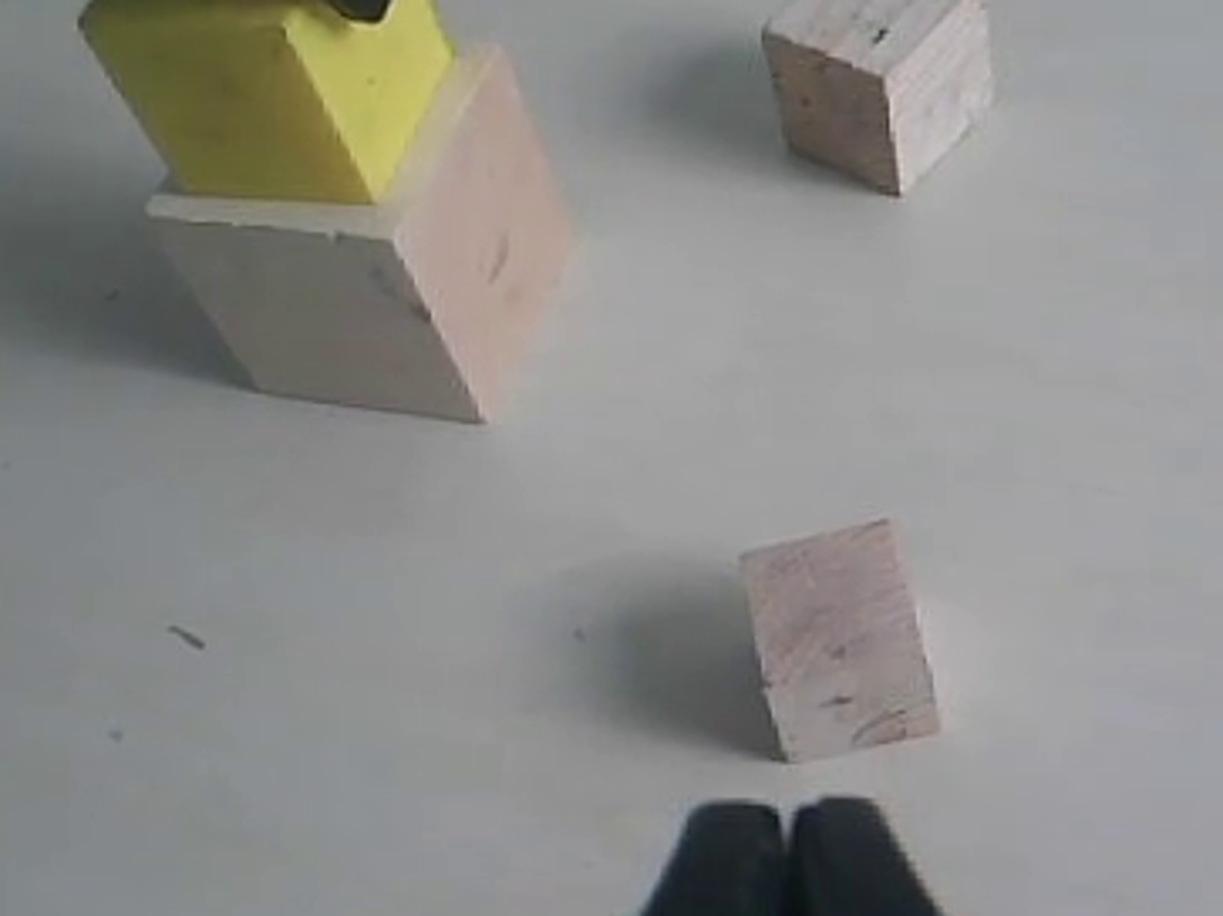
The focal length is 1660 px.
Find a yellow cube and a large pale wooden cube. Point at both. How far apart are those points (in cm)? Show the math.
Yellow cube: pixel (251, 82), depth ≈ 41.7 cm
Large pale wooden cube: pixel (402, 301), depth ≈ 45.8 cm
Difference in the image plane ≈ 5.8 cm
Depth difference = 45.8 - 41.7 = 4.1 cm
Straight-line distance = √(difference in the image plane² + depth difference²) = √(5.8² + 4.1²) = 7.1 cm
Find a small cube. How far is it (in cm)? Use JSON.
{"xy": [881, 55], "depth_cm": 49.1}
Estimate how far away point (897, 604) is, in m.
0.389
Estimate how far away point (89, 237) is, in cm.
58.4
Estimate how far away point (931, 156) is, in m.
0.526
